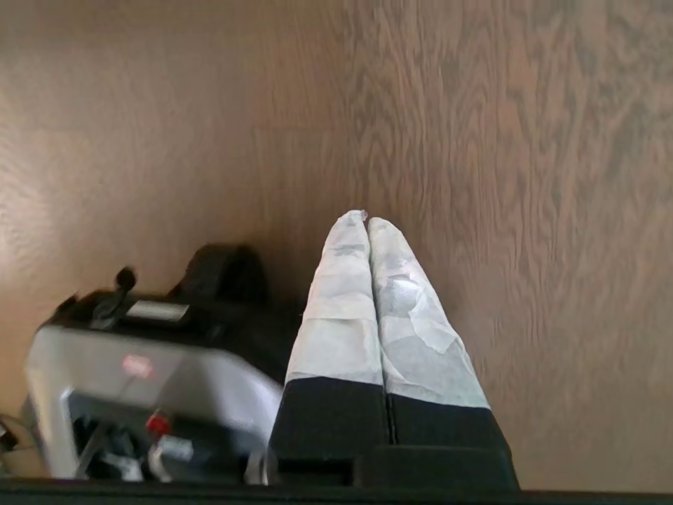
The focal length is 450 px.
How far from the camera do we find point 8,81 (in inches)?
25.07

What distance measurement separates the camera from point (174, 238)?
2.257ft

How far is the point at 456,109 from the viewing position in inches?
19.65

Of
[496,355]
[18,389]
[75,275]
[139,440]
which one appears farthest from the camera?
[18,389]

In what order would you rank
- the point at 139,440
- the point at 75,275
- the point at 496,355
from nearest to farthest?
the point at 139,440
the point at 496,355
the point at 75,275

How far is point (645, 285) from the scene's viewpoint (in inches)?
20.88

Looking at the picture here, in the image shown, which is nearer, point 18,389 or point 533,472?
point 533,472

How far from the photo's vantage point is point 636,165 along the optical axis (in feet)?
1.568

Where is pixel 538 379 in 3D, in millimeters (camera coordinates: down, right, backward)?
(174, 277, -624)

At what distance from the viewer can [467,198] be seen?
541mm

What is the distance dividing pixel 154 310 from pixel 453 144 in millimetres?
378

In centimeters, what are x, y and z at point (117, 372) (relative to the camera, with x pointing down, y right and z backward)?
(12.4, -22.8, -46.0)

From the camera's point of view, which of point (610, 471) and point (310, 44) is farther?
point (610, 471)

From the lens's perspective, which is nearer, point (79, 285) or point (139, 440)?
point (139, 440)

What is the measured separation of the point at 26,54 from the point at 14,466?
1.071 metres

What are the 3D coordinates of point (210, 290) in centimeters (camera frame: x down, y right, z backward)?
(4.5, -15.2, -54.1)

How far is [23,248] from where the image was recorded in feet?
2.605

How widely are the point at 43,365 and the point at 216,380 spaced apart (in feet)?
0.769

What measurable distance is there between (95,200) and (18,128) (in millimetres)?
155

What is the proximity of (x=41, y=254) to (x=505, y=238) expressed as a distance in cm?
77.0

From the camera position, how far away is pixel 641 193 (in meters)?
0.489

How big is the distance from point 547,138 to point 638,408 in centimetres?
38.9

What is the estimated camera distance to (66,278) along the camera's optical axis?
0.797 m
